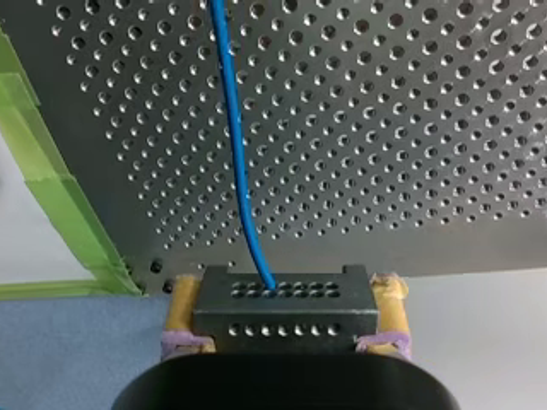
Q: How far from the camera would you say pixel [518, 337] is, in centimetres?
A: About 51.8 cm.
Q: Who's farther from the camera here, pixel [16, 158] or pixel [325, 21]?
A: Pixel [16, 158].
Q: What's the depth of pixel [105, 96] in this frame, in centimetres?
A: About 36.6 cm.
Q: I need the actual distance from pixel [383, 41] to pixel [105, 96], not the on-screen one. Measure in centimetres.
A: About 19.3 cm.
Q: Need depth of pixel [223, 166] from the camera. Measure in centimetres.
A: About 39.6 cm.
